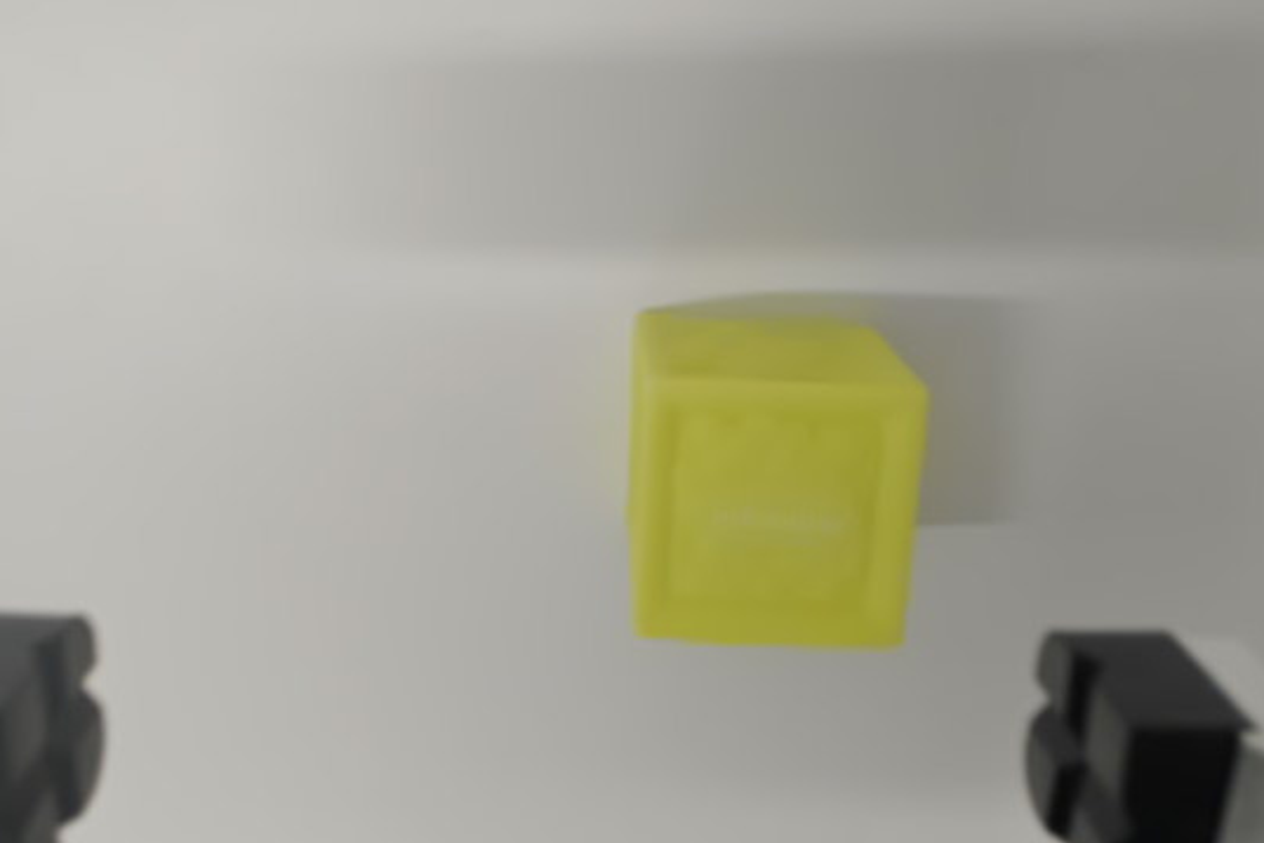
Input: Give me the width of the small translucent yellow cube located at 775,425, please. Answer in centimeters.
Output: Around 5.6 centimeters across.
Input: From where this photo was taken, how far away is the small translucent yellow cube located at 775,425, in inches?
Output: Its depth is about 9.0 inches.
